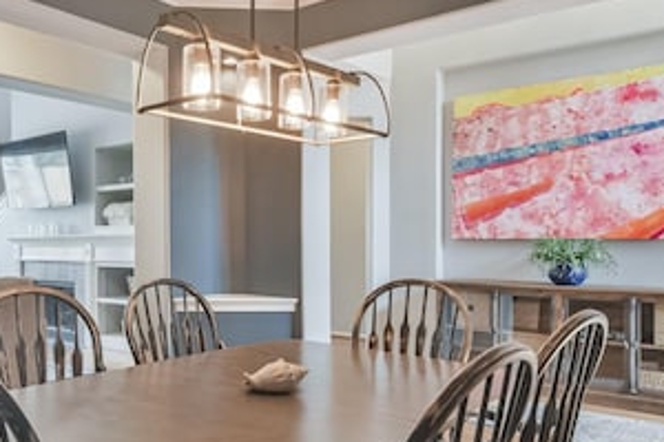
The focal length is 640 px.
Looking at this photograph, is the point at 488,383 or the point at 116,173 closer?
the point at 488,383

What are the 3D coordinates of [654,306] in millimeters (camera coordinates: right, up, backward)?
(2045, -570, -4515)

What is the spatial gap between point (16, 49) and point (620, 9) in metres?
4.33

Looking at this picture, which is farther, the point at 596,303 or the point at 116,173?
the point at 116,173

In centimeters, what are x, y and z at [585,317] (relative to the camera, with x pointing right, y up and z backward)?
(56, -22, -156)

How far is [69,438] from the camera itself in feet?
4.24

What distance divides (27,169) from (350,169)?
12.8 ft

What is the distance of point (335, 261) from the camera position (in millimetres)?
7371

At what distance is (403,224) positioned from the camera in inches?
219

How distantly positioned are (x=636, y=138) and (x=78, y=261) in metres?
5.42

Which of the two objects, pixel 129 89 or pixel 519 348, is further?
pixel 129 89

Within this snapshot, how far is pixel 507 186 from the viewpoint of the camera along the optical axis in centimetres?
518

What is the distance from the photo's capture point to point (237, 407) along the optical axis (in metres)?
1.60

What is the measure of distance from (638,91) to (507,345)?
13.5 feet

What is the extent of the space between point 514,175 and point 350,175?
250cm

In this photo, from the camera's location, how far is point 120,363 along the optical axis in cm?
578

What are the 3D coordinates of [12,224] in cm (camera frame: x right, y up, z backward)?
(-426, -4, -802)

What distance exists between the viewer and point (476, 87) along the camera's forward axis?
5.40 meters

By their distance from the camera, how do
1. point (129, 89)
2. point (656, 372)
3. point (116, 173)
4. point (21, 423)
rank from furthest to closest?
point (116, 173)
point (129, 89)
point (656, 372)
point (21, 423)

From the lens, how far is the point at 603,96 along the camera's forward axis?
4.84 m

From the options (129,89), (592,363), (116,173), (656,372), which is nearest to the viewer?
(592,363)

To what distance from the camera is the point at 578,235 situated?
4.91m

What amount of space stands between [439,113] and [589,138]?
115 cm
